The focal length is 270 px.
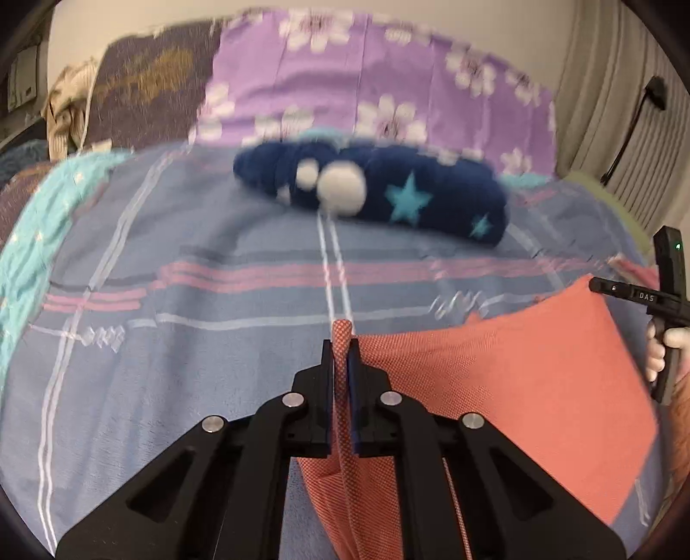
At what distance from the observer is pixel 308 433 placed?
0.07 metres

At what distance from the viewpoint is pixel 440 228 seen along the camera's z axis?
297 mm

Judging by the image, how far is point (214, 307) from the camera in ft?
0.65

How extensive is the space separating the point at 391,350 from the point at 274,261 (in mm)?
136

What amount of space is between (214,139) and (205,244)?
560 millimetres

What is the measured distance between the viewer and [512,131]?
2.617ft

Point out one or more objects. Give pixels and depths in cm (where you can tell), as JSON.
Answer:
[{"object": "turquoise blanket", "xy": [39, 233]}, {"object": "purple flowered pillow", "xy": [367, 86], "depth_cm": 67.3}, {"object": "curtain", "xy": [625, 108]}, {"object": "salmon-pink cloth", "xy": [518, 379], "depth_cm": 16.5}, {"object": "blue striped bedsheet", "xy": [194, 267], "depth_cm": 21.3}]

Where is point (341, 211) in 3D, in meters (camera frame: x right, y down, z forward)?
(-0.001, -0.085, 0.322)

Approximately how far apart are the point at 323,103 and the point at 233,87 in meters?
0.29

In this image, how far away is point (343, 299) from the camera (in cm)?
22.1

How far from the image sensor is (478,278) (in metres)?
0.26

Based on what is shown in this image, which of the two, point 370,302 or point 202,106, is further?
point 202,106

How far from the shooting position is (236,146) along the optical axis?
0.55m

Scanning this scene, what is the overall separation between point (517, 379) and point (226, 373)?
218 millimetres

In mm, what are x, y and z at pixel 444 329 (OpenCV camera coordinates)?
(78, 38, 190)

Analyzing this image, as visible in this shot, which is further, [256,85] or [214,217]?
[256,85]

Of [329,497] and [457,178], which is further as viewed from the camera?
[457,178]

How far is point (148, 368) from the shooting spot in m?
0.15
